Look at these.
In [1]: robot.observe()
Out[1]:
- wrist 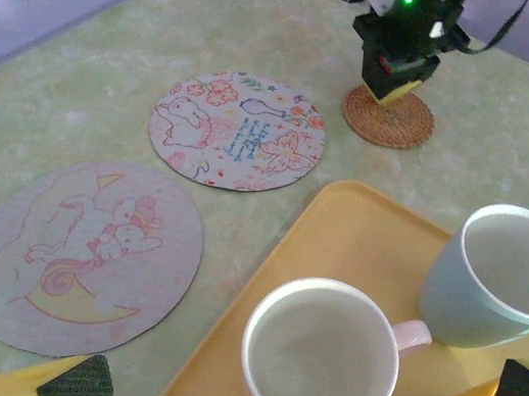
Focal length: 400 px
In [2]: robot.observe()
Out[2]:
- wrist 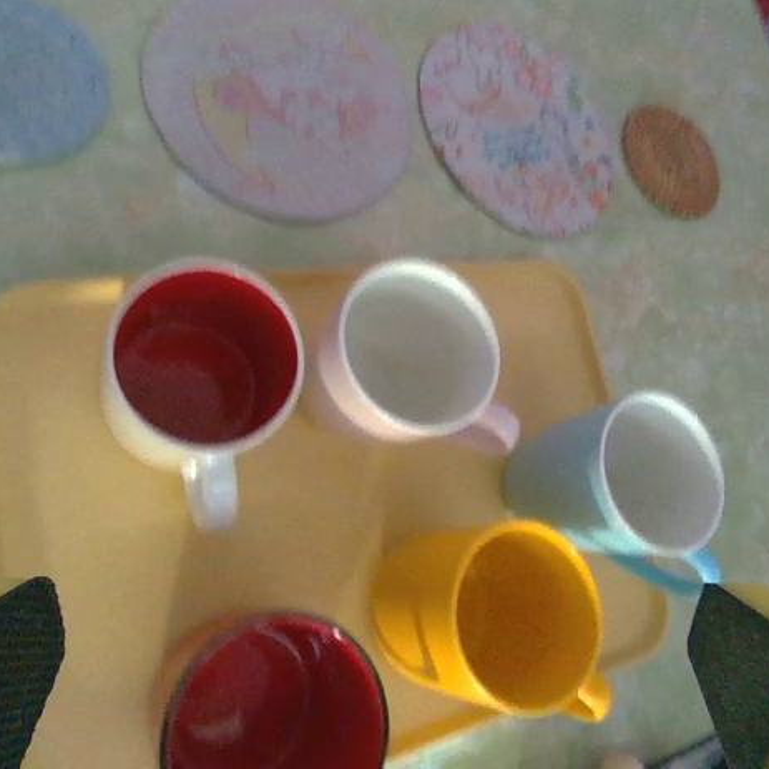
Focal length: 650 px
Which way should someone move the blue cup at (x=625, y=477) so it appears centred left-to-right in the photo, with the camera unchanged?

left

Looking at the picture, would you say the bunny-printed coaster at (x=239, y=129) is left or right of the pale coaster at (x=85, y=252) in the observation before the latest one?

right

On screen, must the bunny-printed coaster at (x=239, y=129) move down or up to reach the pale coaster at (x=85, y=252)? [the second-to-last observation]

down

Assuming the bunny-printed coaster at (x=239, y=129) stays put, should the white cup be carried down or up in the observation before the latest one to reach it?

up

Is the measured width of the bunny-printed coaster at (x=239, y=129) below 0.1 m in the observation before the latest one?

Nope.

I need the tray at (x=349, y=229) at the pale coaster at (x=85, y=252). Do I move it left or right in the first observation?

left

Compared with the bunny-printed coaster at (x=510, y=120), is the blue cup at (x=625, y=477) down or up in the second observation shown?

down

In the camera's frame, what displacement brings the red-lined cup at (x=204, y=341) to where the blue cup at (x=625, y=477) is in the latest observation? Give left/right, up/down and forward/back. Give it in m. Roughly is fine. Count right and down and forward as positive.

0.24, 0.08, 0.03

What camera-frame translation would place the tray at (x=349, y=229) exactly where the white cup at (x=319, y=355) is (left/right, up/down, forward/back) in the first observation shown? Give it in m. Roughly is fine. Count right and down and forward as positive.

-0.03, 0.09, -0.08

